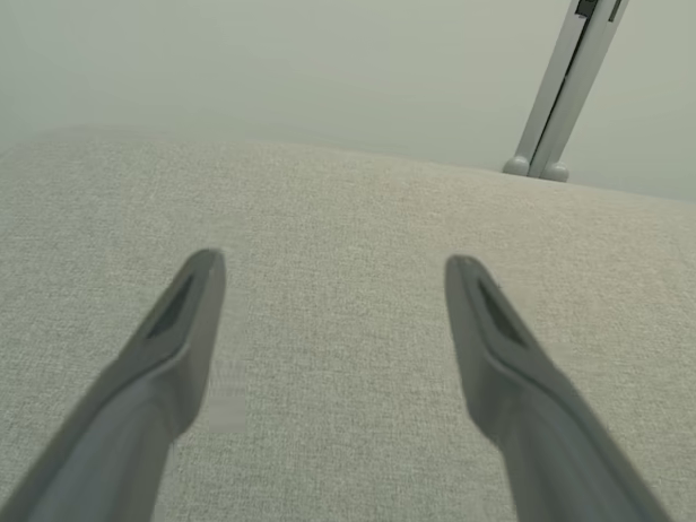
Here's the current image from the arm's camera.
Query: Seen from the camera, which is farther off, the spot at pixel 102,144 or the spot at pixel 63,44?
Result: spot at pixel 63,44
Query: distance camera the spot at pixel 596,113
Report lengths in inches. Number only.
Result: 34.0
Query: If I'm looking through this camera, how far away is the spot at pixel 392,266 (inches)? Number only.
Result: 15.0
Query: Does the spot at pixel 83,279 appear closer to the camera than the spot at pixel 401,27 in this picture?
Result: yes
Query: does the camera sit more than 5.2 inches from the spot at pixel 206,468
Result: yes
